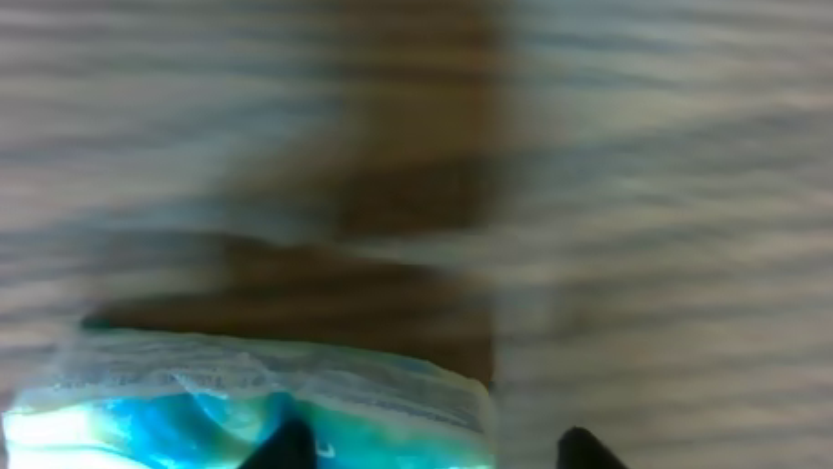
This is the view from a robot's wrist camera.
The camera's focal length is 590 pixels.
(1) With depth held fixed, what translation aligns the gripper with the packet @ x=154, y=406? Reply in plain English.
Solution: You'd go 4 cm left and 1 cm up.
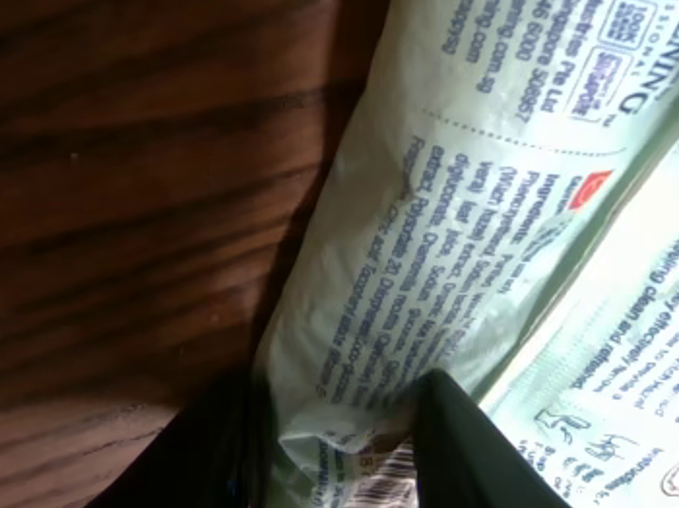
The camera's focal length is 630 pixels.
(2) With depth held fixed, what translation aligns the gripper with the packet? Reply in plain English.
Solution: You'd go 3 cm right and 2 cm up.
